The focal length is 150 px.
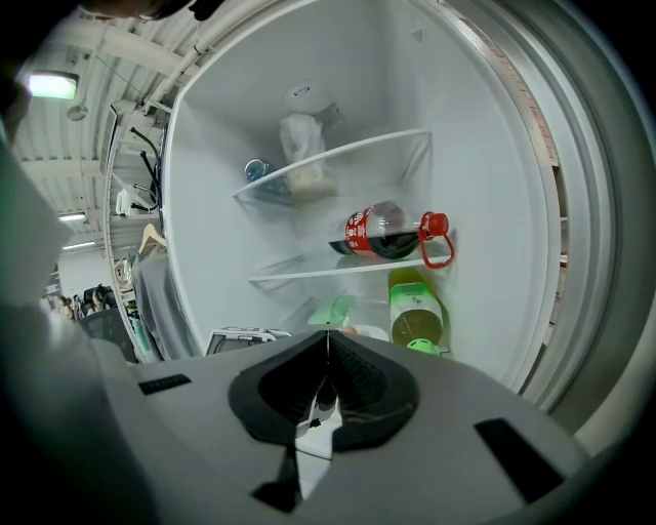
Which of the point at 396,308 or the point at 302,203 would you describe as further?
the point at 302,203

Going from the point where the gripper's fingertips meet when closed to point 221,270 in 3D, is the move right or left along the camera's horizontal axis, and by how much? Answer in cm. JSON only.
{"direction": "left", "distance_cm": 20.6}

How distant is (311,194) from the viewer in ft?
1.50

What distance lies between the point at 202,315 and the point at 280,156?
50.8 cm

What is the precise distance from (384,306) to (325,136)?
1.861 feet

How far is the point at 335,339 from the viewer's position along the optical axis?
0.293ft

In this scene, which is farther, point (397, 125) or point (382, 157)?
point (382, 157)

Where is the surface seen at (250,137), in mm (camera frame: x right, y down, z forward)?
(-222, -343, 347)

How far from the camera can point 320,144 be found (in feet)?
1.10

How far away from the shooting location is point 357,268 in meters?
0.25

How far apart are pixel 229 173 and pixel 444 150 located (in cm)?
41.4

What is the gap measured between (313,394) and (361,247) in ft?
0.80

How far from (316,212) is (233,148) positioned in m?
0.33

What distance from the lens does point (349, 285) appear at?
543mm

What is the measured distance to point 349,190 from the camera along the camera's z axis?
49.0cm

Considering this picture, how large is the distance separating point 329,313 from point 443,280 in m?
0.29

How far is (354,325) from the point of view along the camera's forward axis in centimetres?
35.2

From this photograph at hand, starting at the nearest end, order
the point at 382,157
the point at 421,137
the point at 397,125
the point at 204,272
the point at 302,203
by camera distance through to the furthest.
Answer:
the point at 421,137 → the point at 204,272 → the point at 397,125 → the point at 382,157 → the point at 302,203

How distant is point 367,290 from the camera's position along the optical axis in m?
0.53

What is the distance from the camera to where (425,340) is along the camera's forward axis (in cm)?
18.6

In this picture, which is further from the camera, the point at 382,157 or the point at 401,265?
the point at 382,157

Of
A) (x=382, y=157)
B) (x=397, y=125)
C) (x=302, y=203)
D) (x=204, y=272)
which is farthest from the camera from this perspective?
(x=302, y=203)

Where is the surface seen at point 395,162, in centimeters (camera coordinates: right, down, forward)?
(21.2, -30.5, 42.5)

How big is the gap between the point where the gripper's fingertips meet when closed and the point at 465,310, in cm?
21.6

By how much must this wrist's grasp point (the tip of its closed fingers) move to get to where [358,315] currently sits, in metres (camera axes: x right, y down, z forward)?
(0.088, 0.103, 0.300)

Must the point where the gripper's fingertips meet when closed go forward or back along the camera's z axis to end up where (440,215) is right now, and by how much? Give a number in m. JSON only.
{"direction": "forward", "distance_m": 0.065}

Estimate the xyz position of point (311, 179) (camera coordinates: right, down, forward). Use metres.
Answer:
(-0.044, -0.198, 0.364)
